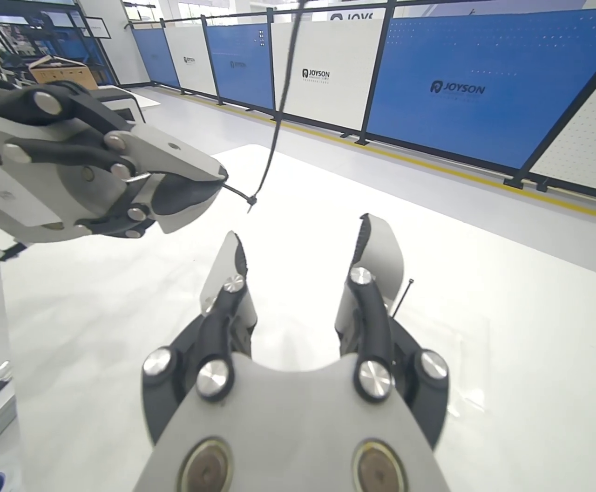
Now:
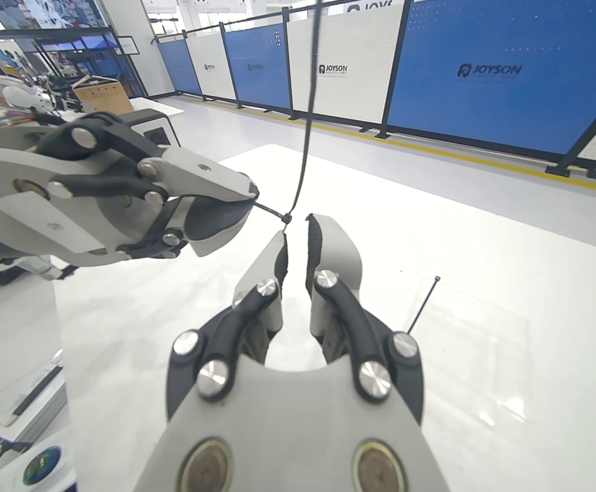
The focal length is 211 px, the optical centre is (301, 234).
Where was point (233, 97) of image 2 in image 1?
[214, 93]
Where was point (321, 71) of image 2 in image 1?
[304, 74]
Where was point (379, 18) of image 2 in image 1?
[360, 29]
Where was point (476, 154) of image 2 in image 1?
[445, 165]
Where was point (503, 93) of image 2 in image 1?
[469, 110]
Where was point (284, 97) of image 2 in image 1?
[267, 97]
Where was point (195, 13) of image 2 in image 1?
[174, 2]
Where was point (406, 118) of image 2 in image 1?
[384, 126]
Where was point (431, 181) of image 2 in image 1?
[406, 188]
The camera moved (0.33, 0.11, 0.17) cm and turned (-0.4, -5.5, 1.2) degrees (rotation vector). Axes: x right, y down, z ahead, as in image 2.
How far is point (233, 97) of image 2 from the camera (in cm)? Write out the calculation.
Match in image 1: (214, 93)
Lens distortion: small
Corrected for the turn = (214, 93) rotated by (0.4, 5.5, -1.2) degrees = (234, 97)
Shift in x = 234 - 233 = 1 px, too small to triangulate
Depth ≈ 345.7 cm
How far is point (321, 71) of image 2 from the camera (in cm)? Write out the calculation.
Match in image 1: (304, 74)
Lens distortion: small
Corrected for the turn = (304, 74) rotated by (0.4, 5.5, -1.2) degrees = (321, 71)
Shift in x = 321 - 321 = 0 px, too small to triangulate
Depth ≈ 235.1 cm
